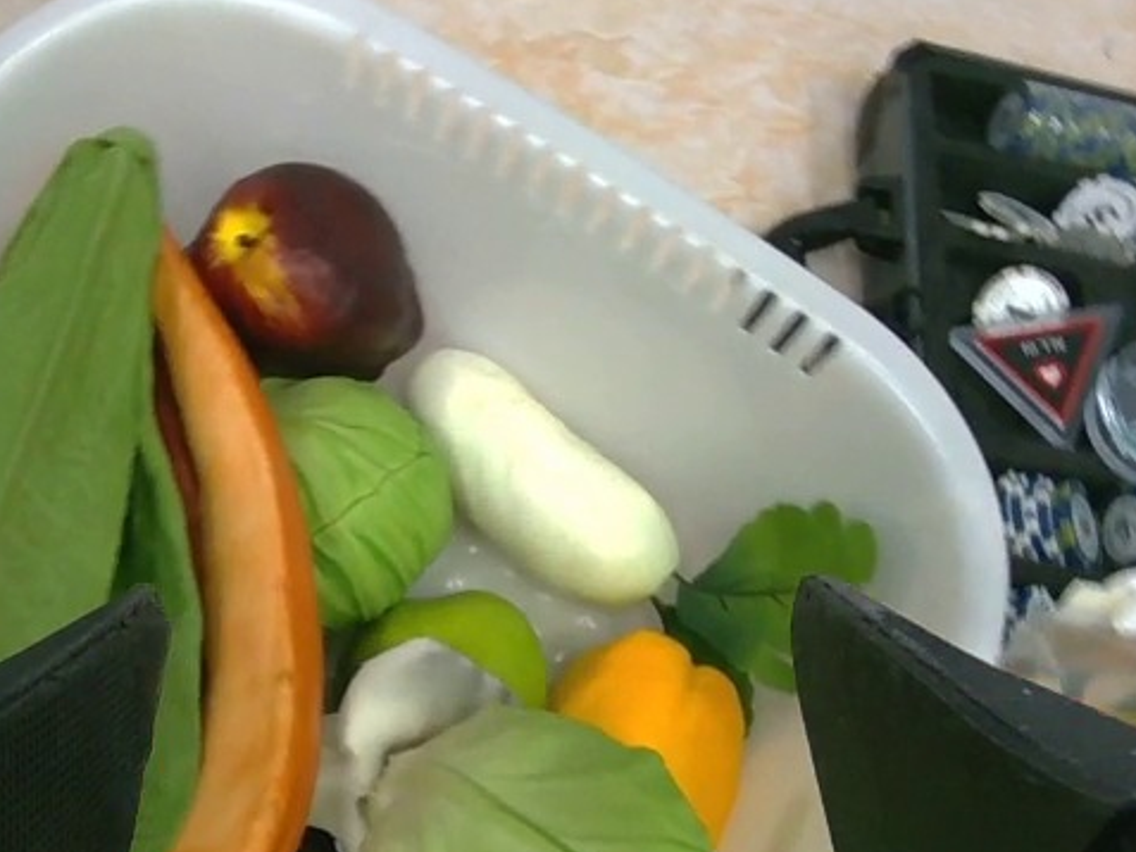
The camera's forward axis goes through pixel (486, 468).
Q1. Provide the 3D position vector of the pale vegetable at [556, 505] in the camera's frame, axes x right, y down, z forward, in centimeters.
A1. 2.6, 1.3, 38.2

